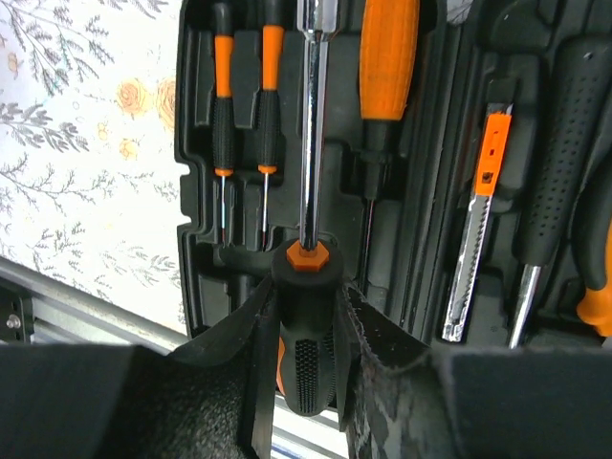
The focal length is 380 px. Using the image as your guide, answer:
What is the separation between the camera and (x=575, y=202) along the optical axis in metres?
0.18

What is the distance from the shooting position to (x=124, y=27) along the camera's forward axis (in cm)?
25.6

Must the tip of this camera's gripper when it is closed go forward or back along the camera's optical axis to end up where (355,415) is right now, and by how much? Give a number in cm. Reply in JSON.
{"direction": "back", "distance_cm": 6.5}

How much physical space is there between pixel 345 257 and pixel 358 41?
0.12 metres

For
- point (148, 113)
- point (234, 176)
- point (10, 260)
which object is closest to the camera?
point (234, 176)

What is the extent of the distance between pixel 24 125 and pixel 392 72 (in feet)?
1.02

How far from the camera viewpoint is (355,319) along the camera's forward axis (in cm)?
9.4

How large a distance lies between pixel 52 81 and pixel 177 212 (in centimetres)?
14.5

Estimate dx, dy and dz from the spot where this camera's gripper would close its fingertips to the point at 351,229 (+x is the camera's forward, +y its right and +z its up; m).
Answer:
(0.064, 0.025, 0.021)

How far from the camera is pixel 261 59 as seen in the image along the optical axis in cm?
20.5

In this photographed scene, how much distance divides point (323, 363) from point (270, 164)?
0.391 ft

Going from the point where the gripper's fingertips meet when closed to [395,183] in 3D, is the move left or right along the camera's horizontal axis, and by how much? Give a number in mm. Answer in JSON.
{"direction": "right", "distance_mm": 46}

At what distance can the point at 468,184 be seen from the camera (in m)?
0.18

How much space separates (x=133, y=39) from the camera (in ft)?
0.84

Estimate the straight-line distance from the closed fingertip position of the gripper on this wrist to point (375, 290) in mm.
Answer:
81

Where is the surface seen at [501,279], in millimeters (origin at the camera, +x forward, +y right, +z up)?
(196, 101, -24)

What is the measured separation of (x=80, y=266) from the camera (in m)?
0.33

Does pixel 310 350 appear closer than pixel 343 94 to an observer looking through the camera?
Yes

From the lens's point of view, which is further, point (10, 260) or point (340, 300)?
point (10, 260)

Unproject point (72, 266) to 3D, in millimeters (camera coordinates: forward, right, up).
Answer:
(337, -215, -30)

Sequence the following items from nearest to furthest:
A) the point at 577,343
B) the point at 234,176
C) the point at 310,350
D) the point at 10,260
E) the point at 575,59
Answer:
the point at 310,350 → the point at 575,59 → the point at 577,343 → the point at 234,176 → the point at 10,260

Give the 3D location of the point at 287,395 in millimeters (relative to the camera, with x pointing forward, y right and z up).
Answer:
(161, -9, -70)

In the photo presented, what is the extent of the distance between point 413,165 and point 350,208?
4.2 centimetres

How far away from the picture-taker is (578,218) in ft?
0.58

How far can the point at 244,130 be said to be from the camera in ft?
0.73

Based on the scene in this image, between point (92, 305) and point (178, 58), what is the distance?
0.24 meters

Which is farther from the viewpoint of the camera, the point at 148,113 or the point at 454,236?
the point at 148,113
